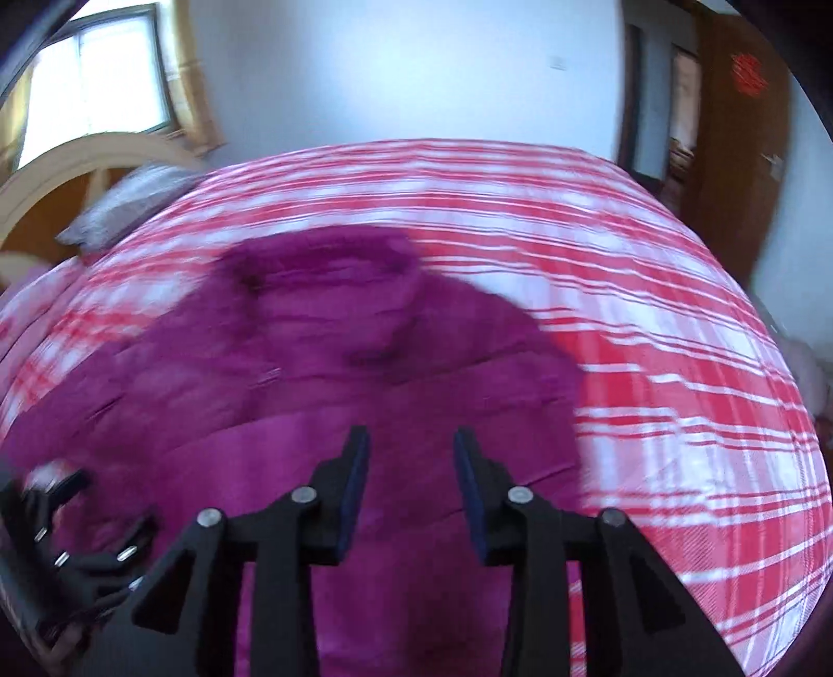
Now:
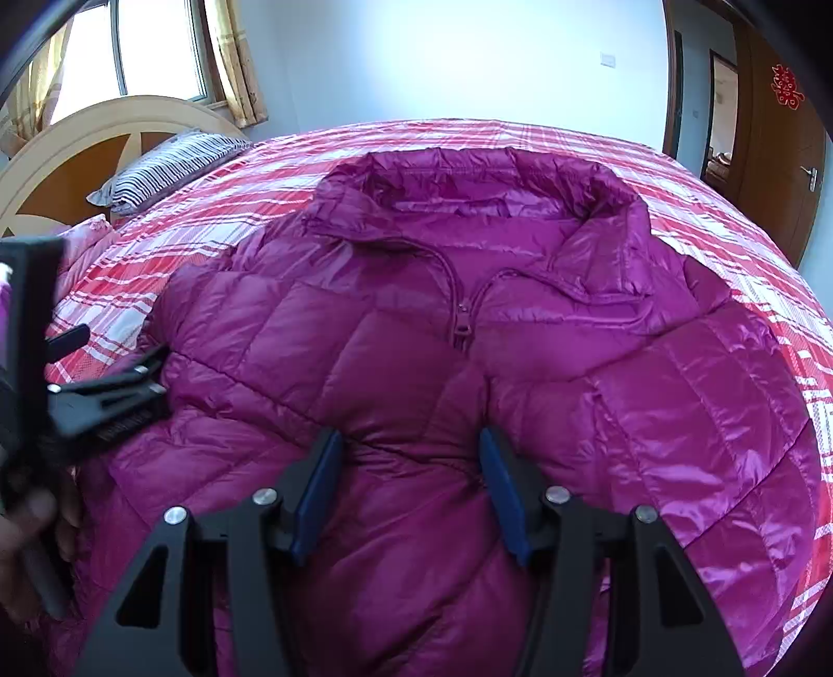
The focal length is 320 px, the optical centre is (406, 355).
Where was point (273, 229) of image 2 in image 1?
[186, 303]
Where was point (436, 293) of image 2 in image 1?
[264, 355]
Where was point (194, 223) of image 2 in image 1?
[143, 280]
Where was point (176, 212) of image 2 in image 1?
[131, 260]
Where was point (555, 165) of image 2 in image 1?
[368, 237]
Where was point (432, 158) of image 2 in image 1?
[282, 242]
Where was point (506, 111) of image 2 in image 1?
[453, 122]
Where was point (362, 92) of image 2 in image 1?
[314, 111]
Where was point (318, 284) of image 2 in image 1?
[203, 350]
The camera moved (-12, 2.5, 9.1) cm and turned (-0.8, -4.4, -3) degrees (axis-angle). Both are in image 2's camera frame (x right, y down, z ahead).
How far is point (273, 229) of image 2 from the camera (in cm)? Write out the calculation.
Same point in image 1: (186, 303)
Lens distortion: too large to triangulate
Estimated depth ≈ 23.2 cm
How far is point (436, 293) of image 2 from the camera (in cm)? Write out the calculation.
Same point in image 1: (264, 355)
Lens distortion: too large to triangulate
Estimated depth ≈ 17.1 cm
